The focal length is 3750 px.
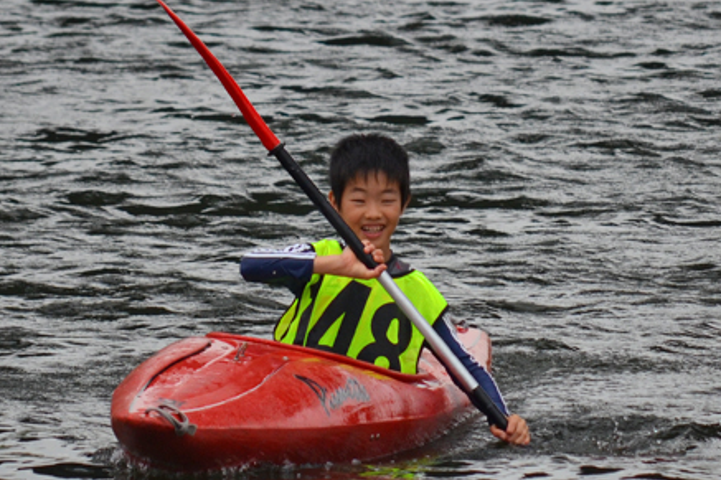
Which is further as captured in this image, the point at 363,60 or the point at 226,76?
the point at 363,60

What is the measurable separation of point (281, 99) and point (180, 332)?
8.14 metres

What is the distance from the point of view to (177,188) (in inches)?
798

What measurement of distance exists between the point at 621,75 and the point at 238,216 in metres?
5.68

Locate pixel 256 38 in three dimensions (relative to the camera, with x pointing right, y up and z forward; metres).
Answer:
(-0.73, 1.41, 26.28)

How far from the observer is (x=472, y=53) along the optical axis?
2569cm

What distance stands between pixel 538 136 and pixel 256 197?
8.39 ft

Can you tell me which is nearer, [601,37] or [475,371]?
[475,371]

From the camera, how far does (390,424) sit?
12.0m

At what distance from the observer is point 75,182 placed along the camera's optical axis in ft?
66.5

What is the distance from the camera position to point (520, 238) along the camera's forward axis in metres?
18.5

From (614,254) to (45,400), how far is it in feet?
16.4

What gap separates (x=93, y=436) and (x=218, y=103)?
1154 centimetres

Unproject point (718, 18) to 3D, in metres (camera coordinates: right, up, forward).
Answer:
(2.57, 1.59, 26.91)

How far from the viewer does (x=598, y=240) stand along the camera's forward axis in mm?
18364

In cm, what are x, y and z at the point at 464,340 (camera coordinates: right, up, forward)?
(38, -36, 1357)

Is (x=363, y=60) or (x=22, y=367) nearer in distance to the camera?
(x=22, y=367)

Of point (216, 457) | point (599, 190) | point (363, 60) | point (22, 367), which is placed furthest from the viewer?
point (363, 60)

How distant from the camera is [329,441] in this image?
1160 cm

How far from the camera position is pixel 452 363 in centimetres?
1199

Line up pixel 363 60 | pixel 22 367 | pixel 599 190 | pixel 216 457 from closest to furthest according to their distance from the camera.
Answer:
pixel 216 457
pixel 22 367
pixel 599 190
pixel 363 60

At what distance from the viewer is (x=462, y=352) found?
1250 centimetres

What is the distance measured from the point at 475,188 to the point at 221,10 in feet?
25.1
